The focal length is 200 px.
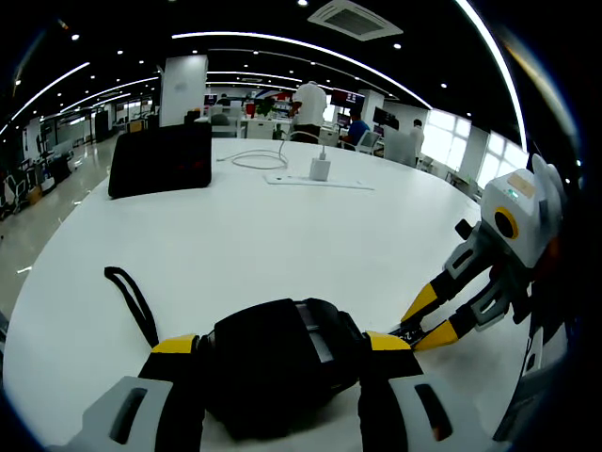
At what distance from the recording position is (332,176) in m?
0.520

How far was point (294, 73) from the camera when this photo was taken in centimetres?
465.0

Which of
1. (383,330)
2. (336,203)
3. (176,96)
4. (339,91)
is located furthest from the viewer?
(176,96)

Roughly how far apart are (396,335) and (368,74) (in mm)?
6106

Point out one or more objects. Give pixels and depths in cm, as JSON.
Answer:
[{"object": "tape measure", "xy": [283, 368], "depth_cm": 6.5}]

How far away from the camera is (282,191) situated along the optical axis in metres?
0.381

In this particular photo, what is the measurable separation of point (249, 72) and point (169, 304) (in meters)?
6.749

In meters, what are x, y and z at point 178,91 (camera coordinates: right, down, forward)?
(-2.750, -3.639, 3.381)

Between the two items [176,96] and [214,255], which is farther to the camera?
[176,96]

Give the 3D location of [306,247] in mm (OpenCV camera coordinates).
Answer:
(21, 10, 251)

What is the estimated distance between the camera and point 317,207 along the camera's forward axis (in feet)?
1.141

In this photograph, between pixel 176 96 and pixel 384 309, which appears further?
pixel 176 96

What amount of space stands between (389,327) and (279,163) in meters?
0.505

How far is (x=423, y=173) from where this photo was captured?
1106 mm

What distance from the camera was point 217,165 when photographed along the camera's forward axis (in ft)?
1.535

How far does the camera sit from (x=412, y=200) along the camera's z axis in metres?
0.514

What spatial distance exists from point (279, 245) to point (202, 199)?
170 millimetres

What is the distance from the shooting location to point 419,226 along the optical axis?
1.214 feet
